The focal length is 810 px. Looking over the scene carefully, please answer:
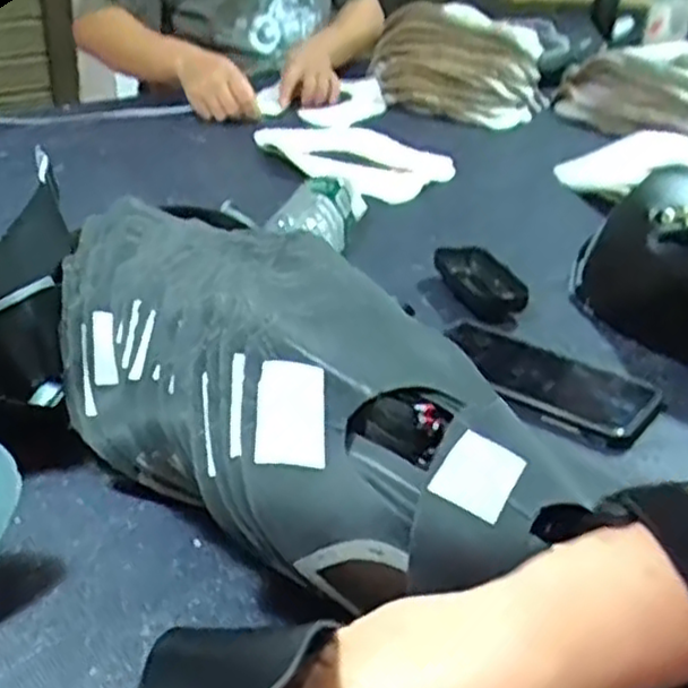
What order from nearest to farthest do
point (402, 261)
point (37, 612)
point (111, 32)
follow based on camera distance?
point (37, 612)
point (402, 261)
point (111, 32)

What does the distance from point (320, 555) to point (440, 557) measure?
0.050 meters

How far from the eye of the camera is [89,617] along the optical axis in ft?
1.235

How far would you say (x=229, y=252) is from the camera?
0.496 m

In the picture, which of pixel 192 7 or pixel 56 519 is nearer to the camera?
pixel 56 519

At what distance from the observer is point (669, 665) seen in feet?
0.785

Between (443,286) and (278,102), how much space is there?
2.249 ft

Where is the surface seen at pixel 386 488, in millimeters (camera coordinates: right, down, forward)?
(19, 63, 357)

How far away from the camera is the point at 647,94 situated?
1.148m

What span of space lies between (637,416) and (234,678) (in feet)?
1.195

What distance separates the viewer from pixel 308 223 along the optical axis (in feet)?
2.332

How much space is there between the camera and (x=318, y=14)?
57.69 inches

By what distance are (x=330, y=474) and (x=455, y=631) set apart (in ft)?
0.377

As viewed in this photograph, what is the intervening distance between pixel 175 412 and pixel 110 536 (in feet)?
0.289

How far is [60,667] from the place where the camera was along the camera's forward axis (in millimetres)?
352

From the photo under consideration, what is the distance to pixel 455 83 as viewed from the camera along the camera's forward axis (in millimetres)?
1257

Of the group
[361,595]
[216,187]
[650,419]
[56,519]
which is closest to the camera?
[361,595]

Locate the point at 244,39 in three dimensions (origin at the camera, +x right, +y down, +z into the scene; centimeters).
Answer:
(-17.0, -52.3, 138.8)

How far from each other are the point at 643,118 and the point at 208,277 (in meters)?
0.891

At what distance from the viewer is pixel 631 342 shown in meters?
0.640

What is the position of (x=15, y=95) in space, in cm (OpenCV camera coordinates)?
(-97.3, -73.5, 239.6)

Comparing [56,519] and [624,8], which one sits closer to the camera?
[56,519]

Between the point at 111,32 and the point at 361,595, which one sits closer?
the point at 361,595
